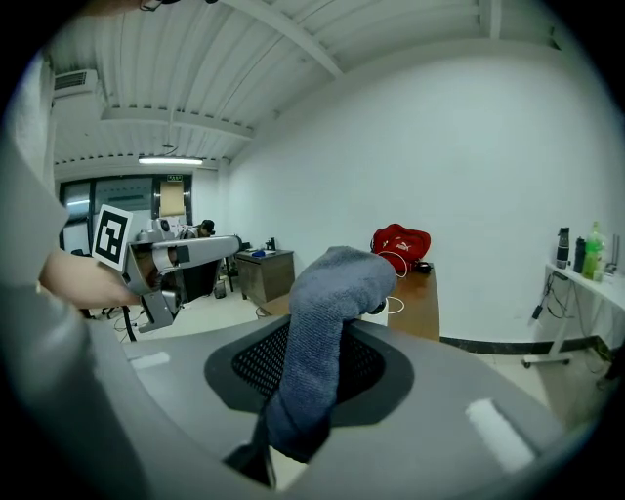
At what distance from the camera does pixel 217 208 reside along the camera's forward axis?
135.90 inches

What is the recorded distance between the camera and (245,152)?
2.601m

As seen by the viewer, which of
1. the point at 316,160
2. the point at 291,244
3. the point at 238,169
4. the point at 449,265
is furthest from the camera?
the point at 238,169

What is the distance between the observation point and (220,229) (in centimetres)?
342.1

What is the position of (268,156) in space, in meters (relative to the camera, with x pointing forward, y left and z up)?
(2.069, 0.704, 1.387)

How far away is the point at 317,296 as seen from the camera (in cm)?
8.4

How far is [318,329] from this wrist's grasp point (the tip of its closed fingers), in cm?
3.0

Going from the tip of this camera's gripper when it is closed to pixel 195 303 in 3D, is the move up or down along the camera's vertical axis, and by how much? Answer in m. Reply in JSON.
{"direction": "down", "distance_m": 0.933}

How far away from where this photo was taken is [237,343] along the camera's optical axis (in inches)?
2.27

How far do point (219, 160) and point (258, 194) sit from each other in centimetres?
230.4

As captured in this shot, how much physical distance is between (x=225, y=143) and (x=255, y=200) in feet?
5.691

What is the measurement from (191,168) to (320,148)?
3.682 meters

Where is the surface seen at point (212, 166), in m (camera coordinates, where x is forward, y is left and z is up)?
(3.218, 2.675, 2.091)

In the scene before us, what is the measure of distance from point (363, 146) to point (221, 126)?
244.6 cm

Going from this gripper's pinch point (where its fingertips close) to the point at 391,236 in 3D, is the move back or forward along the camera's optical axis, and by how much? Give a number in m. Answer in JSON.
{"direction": "forward", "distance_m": 0.818}

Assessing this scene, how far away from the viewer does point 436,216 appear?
2.800ft

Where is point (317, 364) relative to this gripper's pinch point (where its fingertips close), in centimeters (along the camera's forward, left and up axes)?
(-2.9, -1.0, -2.1)

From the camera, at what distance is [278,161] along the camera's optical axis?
190.7 cm

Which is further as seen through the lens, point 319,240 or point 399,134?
point 319,240

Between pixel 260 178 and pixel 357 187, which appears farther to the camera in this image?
pixel 260 178

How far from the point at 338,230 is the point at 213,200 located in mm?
3645

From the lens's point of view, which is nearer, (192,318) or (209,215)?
(192,318)

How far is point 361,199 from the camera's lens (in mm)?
1217

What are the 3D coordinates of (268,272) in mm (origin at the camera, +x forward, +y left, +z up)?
(1654, 519, -324)

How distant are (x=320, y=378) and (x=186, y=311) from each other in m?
2.740

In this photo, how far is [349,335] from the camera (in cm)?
7.8

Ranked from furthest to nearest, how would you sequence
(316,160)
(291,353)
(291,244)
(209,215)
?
(209,215), (291,244), (316,160), (291,353)
